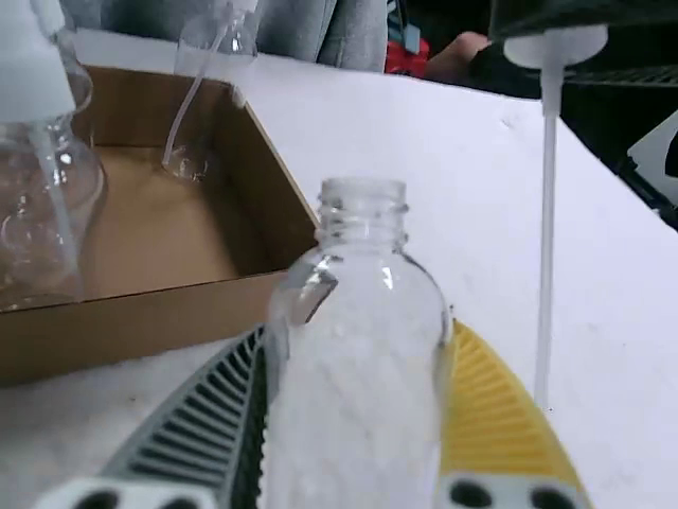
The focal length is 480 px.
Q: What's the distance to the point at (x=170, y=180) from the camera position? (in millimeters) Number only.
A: 346
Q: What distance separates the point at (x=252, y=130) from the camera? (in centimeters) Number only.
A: 31.8
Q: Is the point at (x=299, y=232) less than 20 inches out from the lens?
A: Yes.
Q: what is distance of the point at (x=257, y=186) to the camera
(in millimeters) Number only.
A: 322
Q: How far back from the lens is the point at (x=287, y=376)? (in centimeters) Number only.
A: 10.2
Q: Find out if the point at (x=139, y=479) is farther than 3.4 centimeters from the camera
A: Yes.
